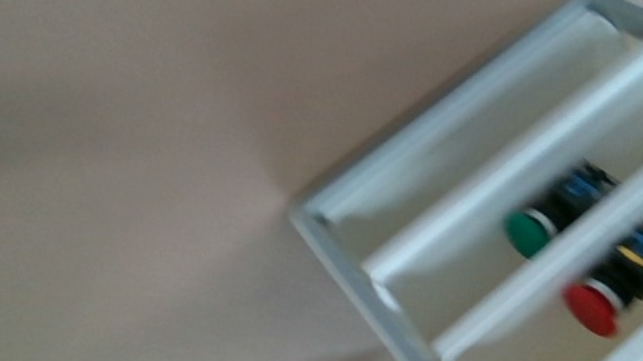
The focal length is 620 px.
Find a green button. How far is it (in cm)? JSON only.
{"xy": [526, 233], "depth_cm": 41.8}
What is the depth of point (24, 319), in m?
0.389
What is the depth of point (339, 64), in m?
0.399
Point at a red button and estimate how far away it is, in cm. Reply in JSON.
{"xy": [589, 307], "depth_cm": 37.0}
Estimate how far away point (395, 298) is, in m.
0.382
